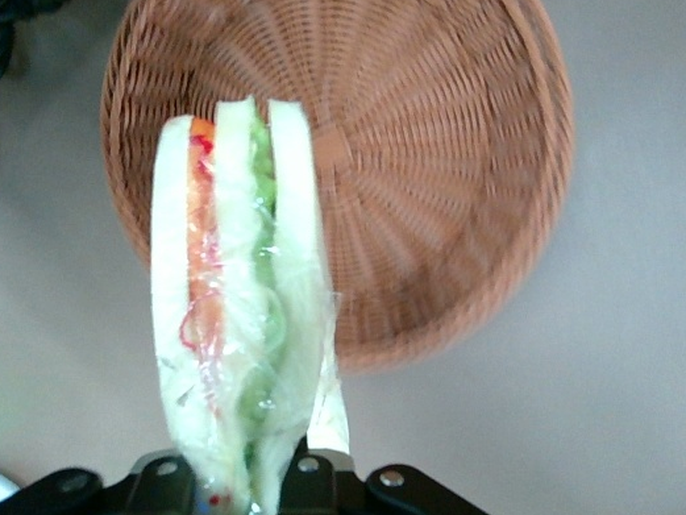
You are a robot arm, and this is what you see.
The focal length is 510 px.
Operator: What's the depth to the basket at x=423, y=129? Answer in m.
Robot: 0.340 meters or so.
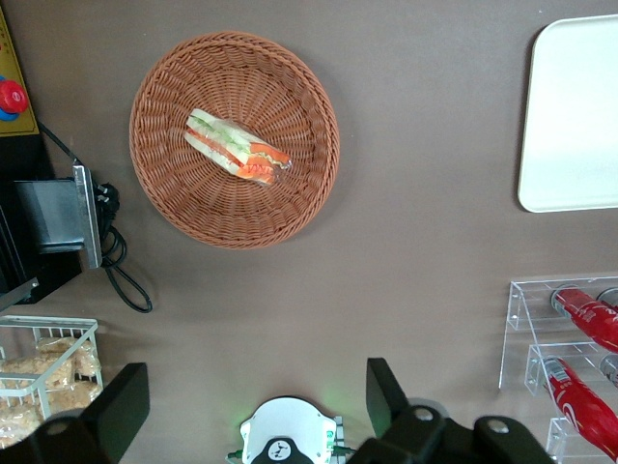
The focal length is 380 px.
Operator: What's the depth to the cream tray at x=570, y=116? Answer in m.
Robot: 0.541 meters or so.
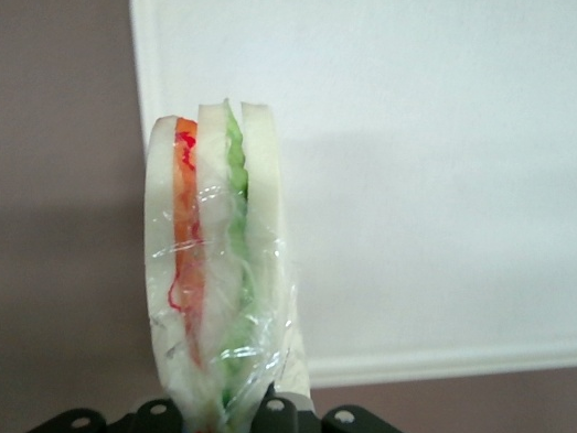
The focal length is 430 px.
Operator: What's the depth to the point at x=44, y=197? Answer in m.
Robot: 0.261 meters or so.
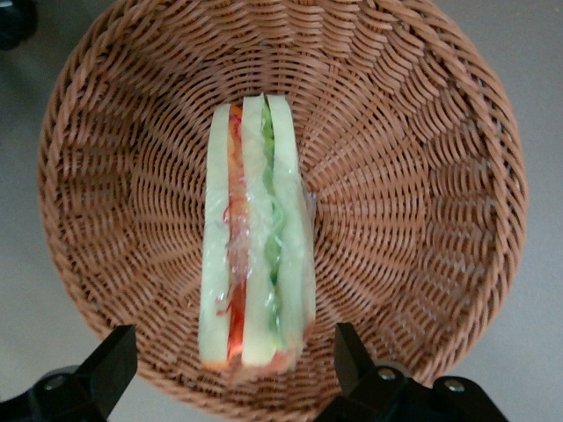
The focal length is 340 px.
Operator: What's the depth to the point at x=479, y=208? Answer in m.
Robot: 0.193 meters or so.
